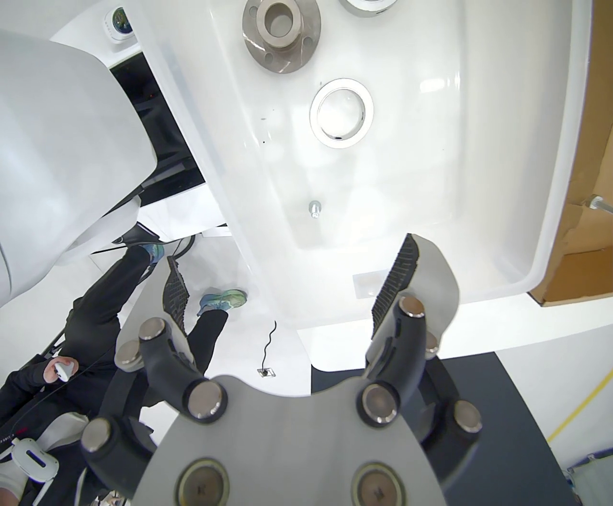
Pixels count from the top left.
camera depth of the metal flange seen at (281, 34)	15 centimetres
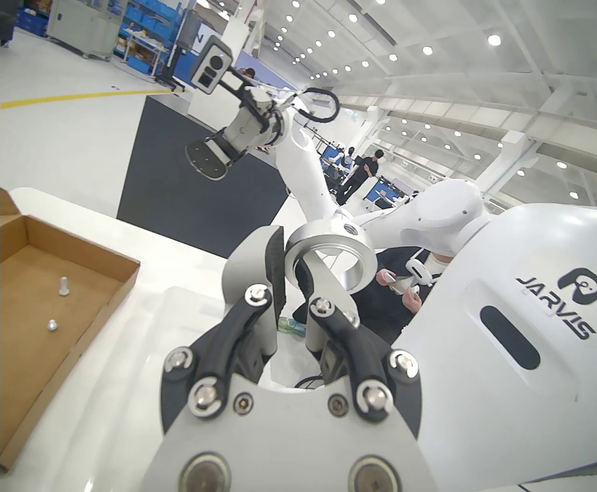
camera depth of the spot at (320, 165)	50 centimetres
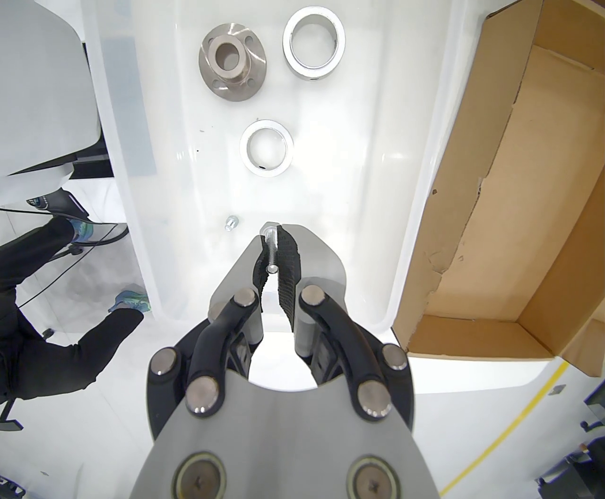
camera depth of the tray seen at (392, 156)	22 centimetres
